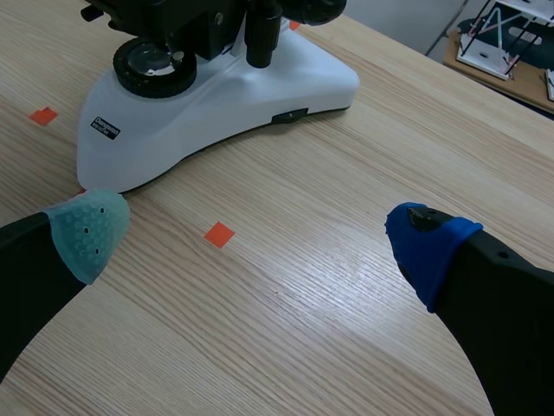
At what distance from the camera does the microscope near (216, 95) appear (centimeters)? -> 28.7 cm
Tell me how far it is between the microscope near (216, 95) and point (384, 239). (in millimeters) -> 199 mm
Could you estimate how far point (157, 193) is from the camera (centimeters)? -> 30.5 cm
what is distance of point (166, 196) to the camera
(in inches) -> 12.0 in
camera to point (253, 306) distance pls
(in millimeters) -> 272 mm
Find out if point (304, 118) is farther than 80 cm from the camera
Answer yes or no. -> No
